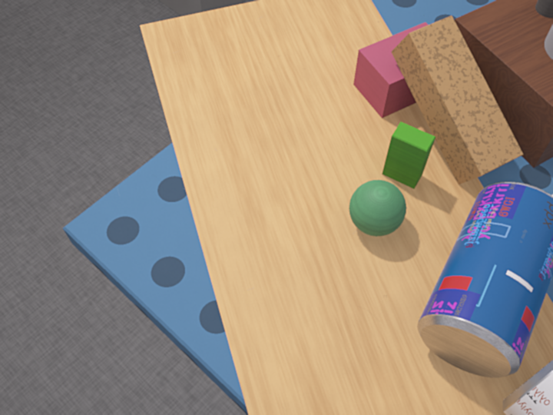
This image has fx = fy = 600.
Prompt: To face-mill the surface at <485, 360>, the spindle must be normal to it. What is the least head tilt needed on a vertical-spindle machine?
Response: ~90 degrees

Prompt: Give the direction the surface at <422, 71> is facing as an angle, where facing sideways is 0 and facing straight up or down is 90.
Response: ~1 degree

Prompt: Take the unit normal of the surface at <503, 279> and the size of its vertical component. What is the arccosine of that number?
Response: ~3 degrees

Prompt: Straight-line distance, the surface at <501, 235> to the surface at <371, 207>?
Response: ~3.6 inches

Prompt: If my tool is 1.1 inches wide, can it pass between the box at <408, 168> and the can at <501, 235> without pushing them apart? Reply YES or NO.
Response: YES

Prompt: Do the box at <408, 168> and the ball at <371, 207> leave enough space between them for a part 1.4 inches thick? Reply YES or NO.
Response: NO

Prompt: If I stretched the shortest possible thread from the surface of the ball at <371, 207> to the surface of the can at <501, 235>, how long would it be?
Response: ~1.6 inches

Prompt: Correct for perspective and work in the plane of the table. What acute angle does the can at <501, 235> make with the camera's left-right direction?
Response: ~60 degrees

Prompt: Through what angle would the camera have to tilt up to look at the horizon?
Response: ~58 degrees

